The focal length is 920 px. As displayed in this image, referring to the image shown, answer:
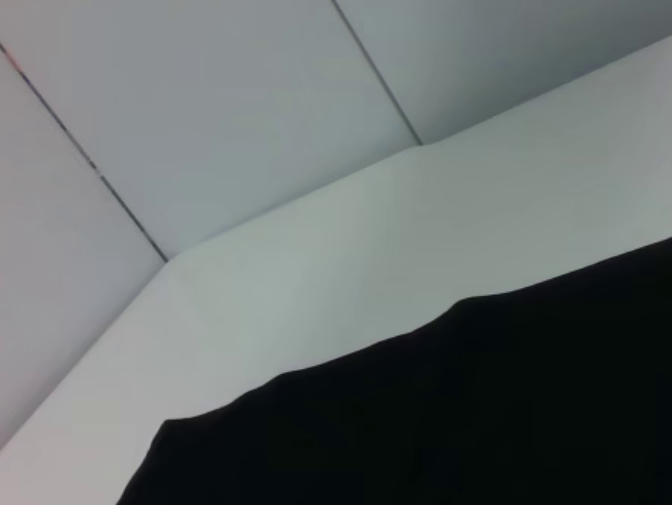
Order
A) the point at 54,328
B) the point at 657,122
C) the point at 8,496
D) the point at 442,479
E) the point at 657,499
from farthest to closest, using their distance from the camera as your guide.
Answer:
the point at 54,328 > the point at 8,496 > the point at 657,122 > the point at 442,479 > the point at 657,499

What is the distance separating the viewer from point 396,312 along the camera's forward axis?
70.4 cm

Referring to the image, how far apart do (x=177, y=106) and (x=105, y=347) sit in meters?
0.297

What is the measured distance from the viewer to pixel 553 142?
80.2 centimetres

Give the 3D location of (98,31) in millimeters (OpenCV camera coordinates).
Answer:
(-273, -254, 1074)

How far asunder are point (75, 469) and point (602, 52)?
0.631m

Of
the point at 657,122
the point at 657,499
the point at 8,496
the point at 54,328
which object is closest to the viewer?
the point at 657,499

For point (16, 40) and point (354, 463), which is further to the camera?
point (16, 40)

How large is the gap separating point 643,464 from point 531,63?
0.597 metres

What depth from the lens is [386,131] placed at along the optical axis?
3.372ft

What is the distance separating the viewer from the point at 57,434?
0.948 metres

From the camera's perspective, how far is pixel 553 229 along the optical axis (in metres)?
0.665

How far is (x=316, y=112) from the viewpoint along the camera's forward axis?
1.043m

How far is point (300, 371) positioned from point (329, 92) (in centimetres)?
41.2

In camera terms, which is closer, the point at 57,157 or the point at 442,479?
the point at 442,479

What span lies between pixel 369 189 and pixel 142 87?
1.024 ft

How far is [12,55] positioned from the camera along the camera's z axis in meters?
1.132

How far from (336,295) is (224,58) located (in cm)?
36.8

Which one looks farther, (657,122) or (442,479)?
(657,122)

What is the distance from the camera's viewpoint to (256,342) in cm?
82.6

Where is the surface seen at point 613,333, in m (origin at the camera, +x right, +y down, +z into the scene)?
(0.153, 0.045, 0.508)

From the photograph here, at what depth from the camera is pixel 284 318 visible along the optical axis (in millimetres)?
835

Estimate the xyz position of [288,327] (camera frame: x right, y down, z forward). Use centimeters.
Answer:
(-4.1, 6.5, 80.7)
